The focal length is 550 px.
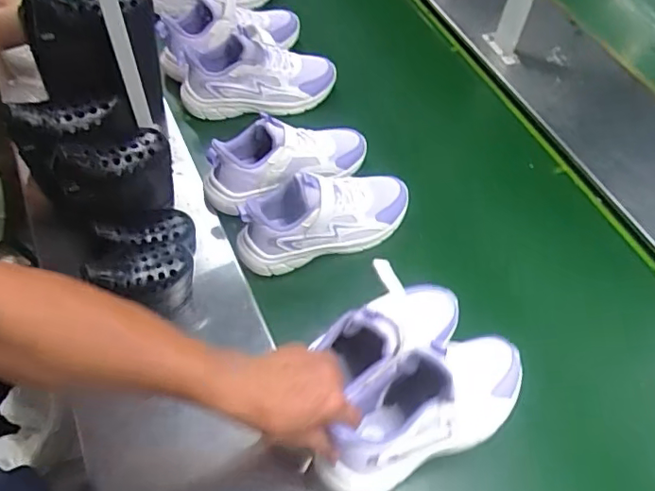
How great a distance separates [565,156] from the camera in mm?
908

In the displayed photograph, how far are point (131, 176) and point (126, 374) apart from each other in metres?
0.344

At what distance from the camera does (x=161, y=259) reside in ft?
2.127

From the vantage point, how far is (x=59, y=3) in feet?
2.212

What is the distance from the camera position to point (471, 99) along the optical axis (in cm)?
108.5

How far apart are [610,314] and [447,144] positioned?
459 millimetres

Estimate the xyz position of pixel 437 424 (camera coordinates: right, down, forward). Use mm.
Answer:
(111, 181, 554)

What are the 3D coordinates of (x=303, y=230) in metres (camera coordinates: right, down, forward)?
(-0.031, -0.019, 0.730)

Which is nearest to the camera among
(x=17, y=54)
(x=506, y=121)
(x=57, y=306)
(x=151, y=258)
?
(x=57, y=306)

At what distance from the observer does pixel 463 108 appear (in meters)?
1.095

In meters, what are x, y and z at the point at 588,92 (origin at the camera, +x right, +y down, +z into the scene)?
(0.476, -0.280, 0.994)

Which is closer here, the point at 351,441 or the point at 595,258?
the point at 351,441

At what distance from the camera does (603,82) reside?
99.8cm

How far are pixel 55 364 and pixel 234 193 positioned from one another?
1.401 feet

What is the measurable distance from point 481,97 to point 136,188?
0.685m

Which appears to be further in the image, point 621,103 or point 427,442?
point 621,103

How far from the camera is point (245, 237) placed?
755 mm

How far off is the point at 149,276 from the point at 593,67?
88.2 centimetres

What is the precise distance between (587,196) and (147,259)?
68.1 centimetres

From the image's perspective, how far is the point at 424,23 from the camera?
1183 mm

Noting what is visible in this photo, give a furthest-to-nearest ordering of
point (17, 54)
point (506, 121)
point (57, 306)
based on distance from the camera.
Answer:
point (506, 121)
point (17, 54)
point (57, 306)

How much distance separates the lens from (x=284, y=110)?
0.966 m

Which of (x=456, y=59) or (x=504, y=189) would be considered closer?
(x=504, y=189)
